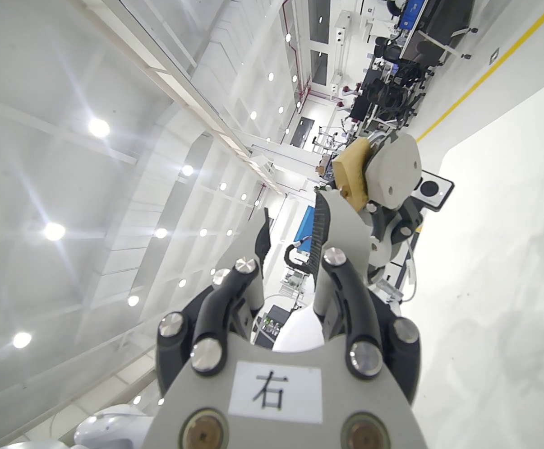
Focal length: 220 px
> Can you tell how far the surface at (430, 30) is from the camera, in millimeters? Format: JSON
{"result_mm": 2403}
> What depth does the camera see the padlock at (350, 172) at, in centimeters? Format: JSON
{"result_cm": 17.7}
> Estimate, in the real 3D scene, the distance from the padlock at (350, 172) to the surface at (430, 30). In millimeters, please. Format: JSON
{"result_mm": 3910}
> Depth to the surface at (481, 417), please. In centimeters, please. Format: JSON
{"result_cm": 23.5}
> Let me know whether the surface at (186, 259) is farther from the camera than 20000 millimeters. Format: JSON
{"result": false}
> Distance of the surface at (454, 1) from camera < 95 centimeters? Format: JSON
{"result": false}
